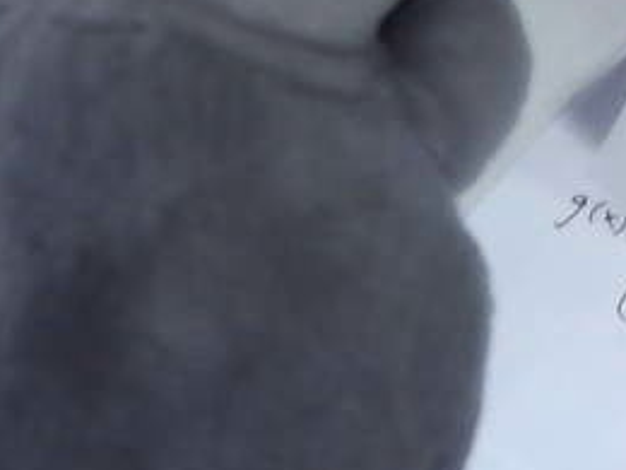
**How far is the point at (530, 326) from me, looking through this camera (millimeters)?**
Roughly 202 mm.

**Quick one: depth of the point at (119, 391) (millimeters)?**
It's about 70 mm away.

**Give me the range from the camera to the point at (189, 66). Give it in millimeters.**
Roughly 74 mm.

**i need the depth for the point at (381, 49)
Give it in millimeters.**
It's 87 mm away.

